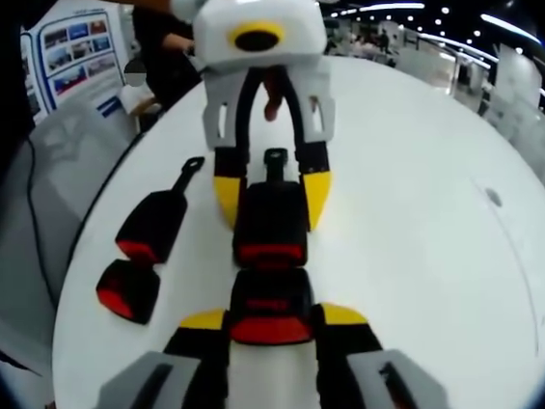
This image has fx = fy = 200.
### Now determine: the spot at pixel (423,185) or the spot at pixel (310,227), which is farther from the camera? Tell me briefly.
I think the spot at pixel (423,185).

### Now determine: the spot at pixel (191,103) or the spot at pixel (146,104), which is farther from the camera? Tell me briefly.
I think the spot at pixel (146,104).

### Now determine: the spot at pixel (282,244) or the spot at pixel (135,125), which is farther from the camera? Tell me briefly.
I think the spot at pixel (135,125).

